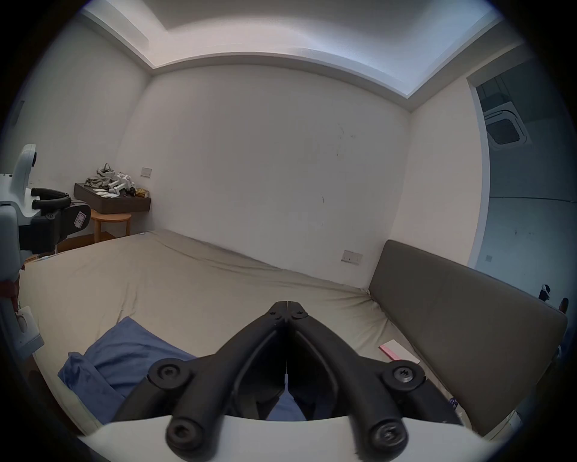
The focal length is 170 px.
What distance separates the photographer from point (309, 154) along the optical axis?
4.230ft

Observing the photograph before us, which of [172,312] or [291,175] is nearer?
[172,312]

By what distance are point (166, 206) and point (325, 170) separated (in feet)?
4.957

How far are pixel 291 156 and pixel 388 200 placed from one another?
35.92 inches

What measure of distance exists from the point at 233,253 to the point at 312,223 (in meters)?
0.696

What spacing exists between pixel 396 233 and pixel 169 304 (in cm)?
159.6

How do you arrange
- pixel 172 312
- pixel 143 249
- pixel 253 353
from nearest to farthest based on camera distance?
pixel 253 353 → pixel 172 312 → pixel 143 249

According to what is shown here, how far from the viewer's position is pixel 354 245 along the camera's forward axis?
1.369 metres

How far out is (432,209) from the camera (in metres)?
0.871

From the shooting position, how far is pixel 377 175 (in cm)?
129.1

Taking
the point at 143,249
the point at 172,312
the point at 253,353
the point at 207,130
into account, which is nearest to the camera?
the point at 253,353

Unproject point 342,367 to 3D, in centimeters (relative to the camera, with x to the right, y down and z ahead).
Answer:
(2.0, 5.1, 4.8)

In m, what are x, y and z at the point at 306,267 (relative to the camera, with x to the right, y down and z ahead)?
(0.151, 0.301, 1.401)

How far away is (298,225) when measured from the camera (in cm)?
136.1

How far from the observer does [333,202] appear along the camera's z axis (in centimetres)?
133.1

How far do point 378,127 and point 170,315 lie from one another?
1.946 m

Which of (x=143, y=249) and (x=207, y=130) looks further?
(x=207, y=130)

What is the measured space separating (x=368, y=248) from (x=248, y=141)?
1.375 metres

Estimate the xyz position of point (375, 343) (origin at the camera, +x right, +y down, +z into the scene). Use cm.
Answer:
(43.7, 56.4, 66.1)

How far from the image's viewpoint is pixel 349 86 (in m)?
1.190

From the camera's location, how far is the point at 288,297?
0.973m

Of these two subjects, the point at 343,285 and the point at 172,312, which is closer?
the point at 172,312

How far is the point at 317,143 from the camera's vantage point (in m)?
1.276
